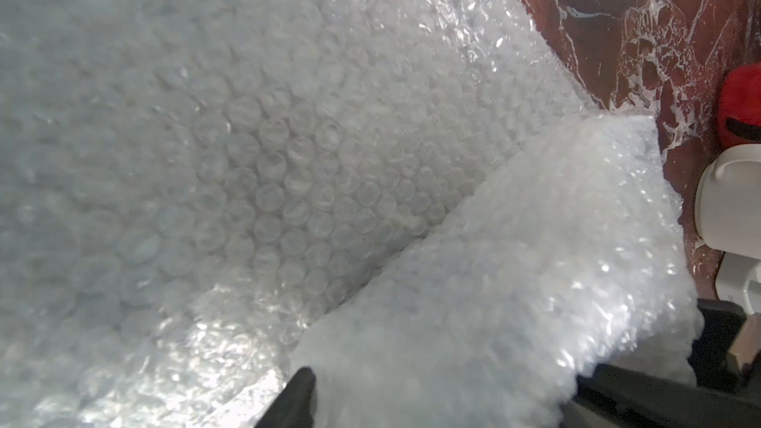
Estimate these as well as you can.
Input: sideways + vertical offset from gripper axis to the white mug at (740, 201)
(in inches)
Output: 10.7 inches to the right / 2.5 inches down
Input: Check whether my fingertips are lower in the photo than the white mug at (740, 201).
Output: yes
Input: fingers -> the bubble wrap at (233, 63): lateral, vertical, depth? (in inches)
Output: 2.3 inches to the left / 2.7 inches up / 2.1 inches forward
